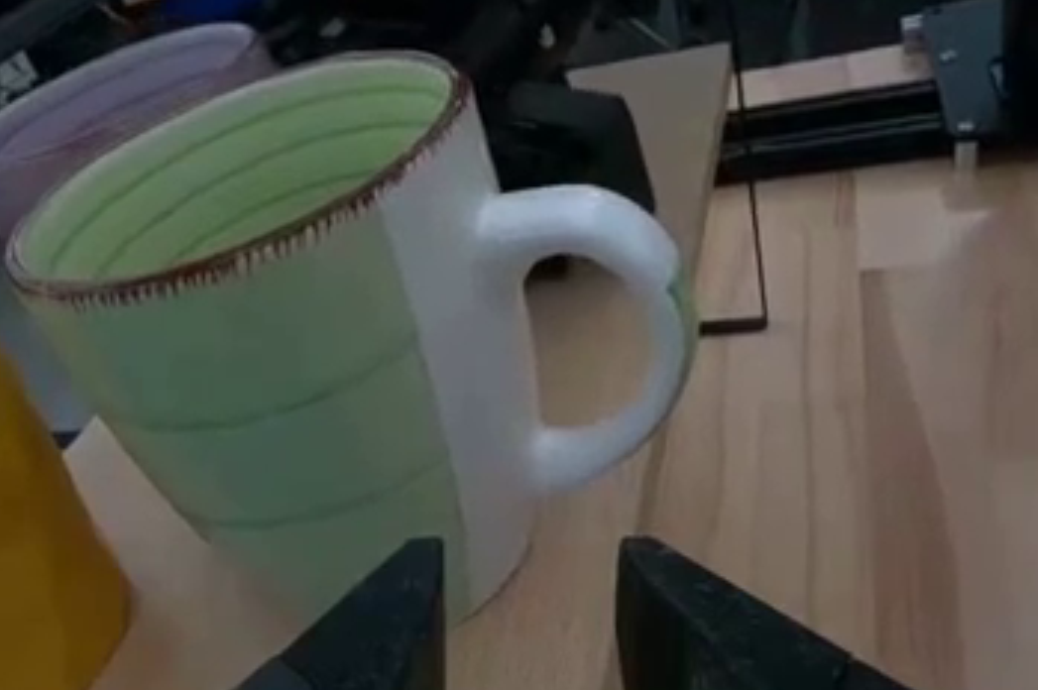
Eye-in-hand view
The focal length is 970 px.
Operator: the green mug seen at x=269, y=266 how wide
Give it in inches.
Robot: approx. 4.2 inches
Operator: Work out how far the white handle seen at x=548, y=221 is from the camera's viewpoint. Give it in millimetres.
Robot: approx. 160 millimetres
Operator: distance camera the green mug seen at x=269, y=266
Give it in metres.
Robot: approx. 0.139 metres
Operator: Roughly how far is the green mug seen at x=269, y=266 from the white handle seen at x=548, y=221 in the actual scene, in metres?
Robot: approx. 0.048 metres
